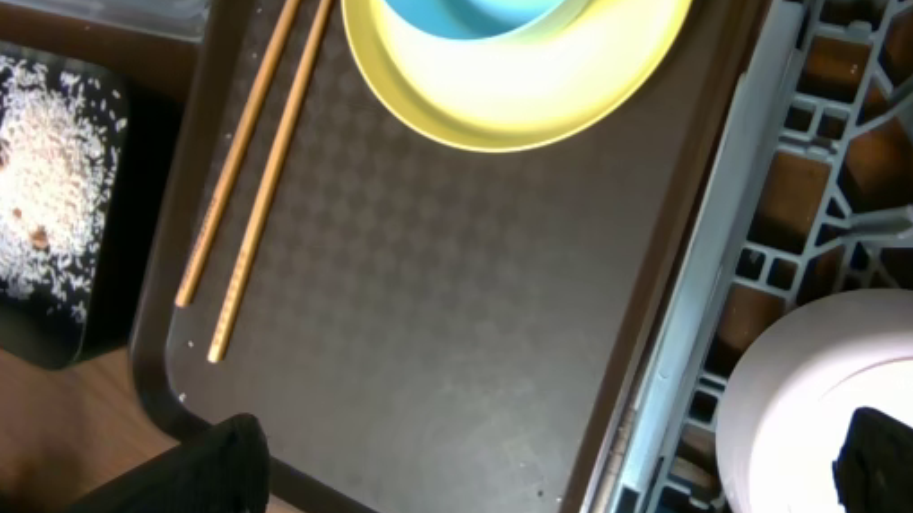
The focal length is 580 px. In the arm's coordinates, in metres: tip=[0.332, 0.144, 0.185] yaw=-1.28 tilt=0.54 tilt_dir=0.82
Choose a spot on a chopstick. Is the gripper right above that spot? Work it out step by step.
Chopstick: at (248, 121)
Where the gripper would land: (662, 335)
Error right in the image ~ -0.241 m
Error up in the image ~ 0.118 m
Image right, in the arm's axes = (cos(yaw), sin(yaw)) = (cos(-1.28), sin(-1.28)) = (0.287, -0.958)
Image up, in the arm's axes = (-sin(yaw), cos(yaw)) = (0.958, 0.287)
Move = error right * image right + error up * image up = -0.241 * (0.287, -0.958) + 0.118 * (0.958, 0.287) = (0.044, 0.265) m
Goal = tip + move = (0.332, 0.144) + (0.044, 0.265) = (0.376, 0.409) m
Length of the move = sqrt(0.044**2 + 0.265**2) = 0.269 m
Lined up (within 0.02 m)? 0.269 >= 0.02, so no
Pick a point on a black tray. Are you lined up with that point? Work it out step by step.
Black tray: at (460, 280)
Where the gripper would land: (662, 335)
Error right in the image ~ -0.106 m
Error up in the image ~ 0.026 m
Image right, in the arm's axes = (cos(yaw), sin(yaw)) = (cos(-1.28), sin(-1.28)) = (0.287, -0.958)
Image up, in the arm's axes = (-sin(yaw), cos(yaw)) = (0.958, 0.287)
Move = error right * image right + error up * image up = -0.106 * (0.287, -0.958) + 0.026 * (0.958, 0.287) = (-0.006, 0.109) m
Goal = tip + move = (0.332, 0.144) + (-0.006, 0.109) = (0.326, 0.253) m
Length of the move = sqrt((-0.006)**2 + 0.109**2) = 0.109 m
Lined up (within 0.02 m)? 0.109 >= 0.02, so no
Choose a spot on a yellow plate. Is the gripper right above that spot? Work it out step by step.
Yellow plate: at (495, 97)
Where the gripper would land: (662, 335)
Error right in the image ~ -0.084 m
Error up in the image ~ 0.120 m
Image right, in the arm's axes = (cos(yaw), sin(yaw)) = (cos(-1.28), sin(-1.28)) = (0.287, -0.958)
Image up, in the arm's axes = (-sin(yaw), cos(yaw)) = (0.958, 0.287)
Move = error right * image right + error up * image up = -0.084 * (0.287, -0.958) + 0.120 * (0.958, 0.287) = (0.091, 0.115) m
Goal = tip + move = (0.332, 0.144) + (0.091, 0.115) = (0.423, 0.259) m
Length of the move = sqrt(0.091**2 + 0.115**2) = 0.147 m
Lined up (within 0.02 m)? 0.147 >= 0.02, so no
